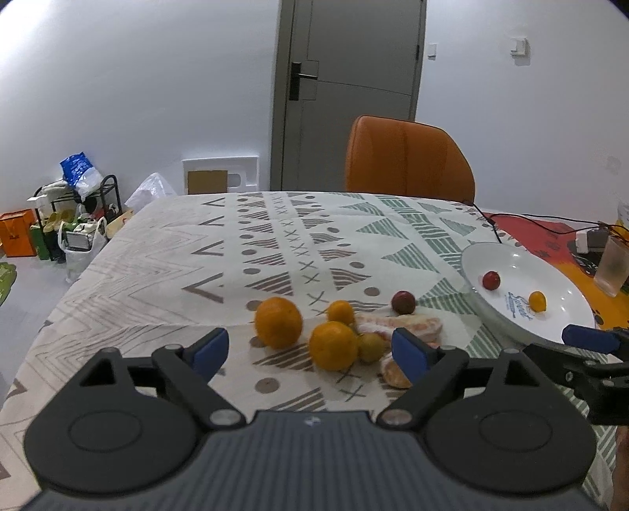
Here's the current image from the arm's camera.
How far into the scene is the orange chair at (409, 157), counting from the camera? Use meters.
about 0.833 meters

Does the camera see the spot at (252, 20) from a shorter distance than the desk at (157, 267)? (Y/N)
N

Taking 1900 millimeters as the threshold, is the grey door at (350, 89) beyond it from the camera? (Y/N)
N

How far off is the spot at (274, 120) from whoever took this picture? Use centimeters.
about 150.8 centimeters

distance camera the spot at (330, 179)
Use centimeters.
about 175.2 centimeters

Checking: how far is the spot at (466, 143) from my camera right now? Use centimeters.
about 119.3 centimeters

